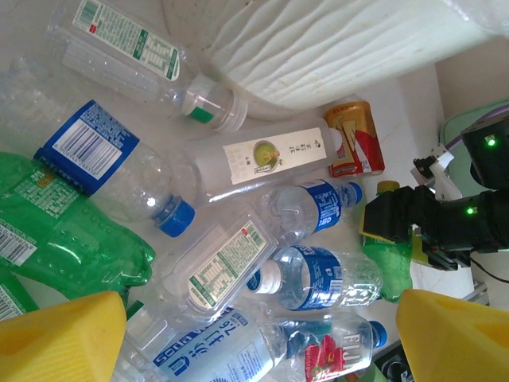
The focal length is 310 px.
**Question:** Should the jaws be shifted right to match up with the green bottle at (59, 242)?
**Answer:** no

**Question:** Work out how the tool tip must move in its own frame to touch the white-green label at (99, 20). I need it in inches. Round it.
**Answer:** left by 4; up by 3; forward by 7

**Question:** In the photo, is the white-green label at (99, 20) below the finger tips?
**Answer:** no

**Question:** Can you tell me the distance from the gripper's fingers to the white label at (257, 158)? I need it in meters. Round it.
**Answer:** 0.19

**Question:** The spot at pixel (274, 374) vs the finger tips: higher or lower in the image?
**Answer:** lower

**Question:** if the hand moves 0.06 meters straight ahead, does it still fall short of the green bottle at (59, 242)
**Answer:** yes

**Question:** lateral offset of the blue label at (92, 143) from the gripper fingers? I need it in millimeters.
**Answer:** left by 107

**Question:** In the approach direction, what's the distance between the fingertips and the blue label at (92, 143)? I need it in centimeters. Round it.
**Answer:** 12

